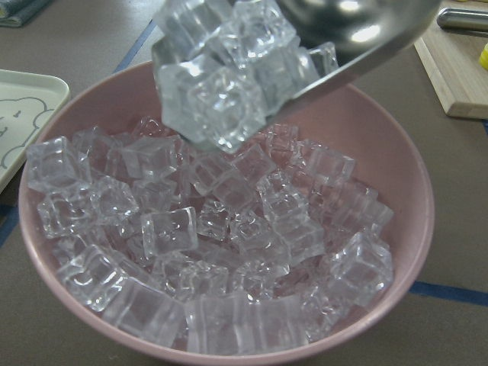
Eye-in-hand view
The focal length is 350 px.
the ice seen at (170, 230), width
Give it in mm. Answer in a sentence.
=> To fit around the ice seen at (170, 230), the fingers should spread 28 millimetres.
